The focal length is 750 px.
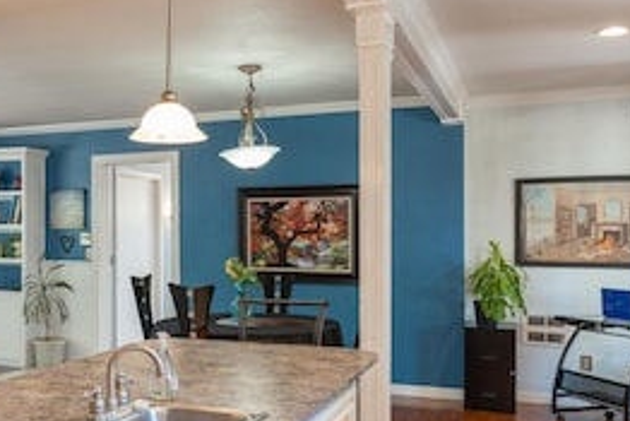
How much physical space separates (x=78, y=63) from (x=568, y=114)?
3716 mm

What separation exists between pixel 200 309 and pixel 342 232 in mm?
1965

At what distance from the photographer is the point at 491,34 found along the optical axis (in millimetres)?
4370

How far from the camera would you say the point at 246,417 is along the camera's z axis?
1.85m

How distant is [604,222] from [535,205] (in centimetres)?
50

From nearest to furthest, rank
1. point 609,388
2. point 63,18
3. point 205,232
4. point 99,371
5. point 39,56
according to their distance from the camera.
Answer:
1. point 99,371
2. point 63,18
3. point 39,56
4. point 609,388
5. point 205,232

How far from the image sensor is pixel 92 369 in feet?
7.65

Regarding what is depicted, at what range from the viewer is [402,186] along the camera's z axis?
6.37 metres

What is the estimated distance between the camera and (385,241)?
3072 mm

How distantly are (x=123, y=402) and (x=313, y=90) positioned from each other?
4.25m

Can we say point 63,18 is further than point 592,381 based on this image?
No

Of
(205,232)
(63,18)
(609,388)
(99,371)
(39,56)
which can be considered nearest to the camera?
(99,371)

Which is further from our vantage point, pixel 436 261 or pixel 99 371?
pixel 436 261

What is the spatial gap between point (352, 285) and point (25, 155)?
3.34 m

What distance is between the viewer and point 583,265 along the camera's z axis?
611cm

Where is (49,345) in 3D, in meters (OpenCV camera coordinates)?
(-2.51, 1.27, 6.79)

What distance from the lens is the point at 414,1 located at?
11.7 feet

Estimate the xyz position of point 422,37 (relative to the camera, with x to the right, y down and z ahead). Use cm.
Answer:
(51, -86, 394)

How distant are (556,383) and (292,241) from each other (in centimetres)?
229

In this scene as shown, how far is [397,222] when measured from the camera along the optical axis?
633 centimetres

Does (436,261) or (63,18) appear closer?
(63,18)

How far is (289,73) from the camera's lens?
5.20 meters

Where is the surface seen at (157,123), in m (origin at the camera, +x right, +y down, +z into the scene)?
(-0.53, -0.29, 2.48)
